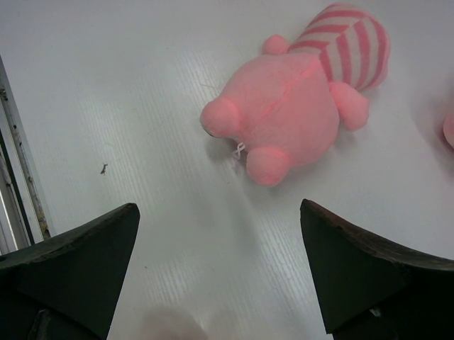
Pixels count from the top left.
Edge to edge, the toy at (282, 105) spans 16.7cm.
